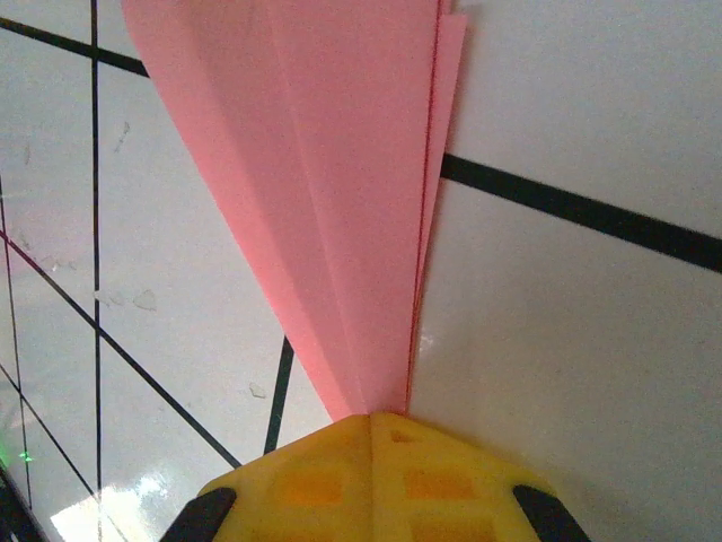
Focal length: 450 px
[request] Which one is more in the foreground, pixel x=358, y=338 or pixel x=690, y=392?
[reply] Pixel x=690, y=392 sits closer.
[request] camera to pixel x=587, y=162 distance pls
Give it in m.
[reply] That's 0.062 m.
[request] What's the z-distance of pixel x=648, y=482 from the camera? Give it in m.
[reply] Pixel x=648, y=482 sits about 0.065 m away.
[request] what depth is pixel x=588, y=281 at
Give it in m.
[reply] I'd estimate 0.065 m.
